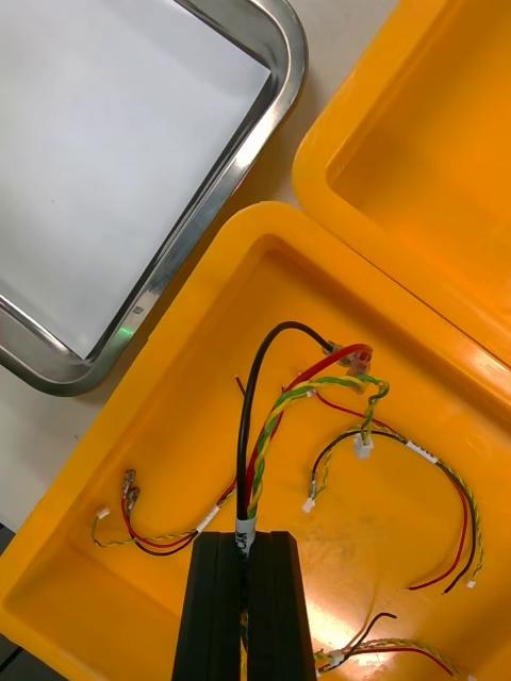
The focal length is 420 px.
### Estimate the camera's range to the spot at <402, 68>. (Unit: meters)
0.180 meters

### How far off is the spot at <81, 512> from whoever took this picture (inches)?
11.8 inches

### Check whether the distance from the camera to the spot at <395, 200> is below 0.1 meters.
no

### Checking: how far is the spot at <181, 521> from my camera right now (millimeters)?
302 millimeters

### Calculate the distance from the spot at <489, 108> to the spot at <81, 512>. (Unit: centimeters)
36.6 centimeters

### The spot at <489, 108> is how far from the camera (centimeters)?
23.4 centimeters

